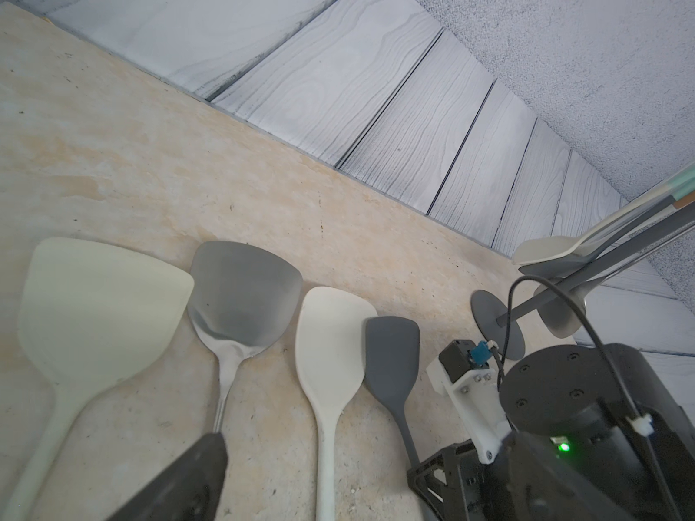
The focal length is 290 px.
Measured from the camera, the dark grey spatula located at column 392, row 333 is 33.7 cm away.
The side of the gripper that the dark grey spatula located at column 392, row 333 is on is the right.
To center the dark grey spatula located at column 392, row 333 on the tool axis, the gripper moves 4.0 cm right and 12.0 cm down.
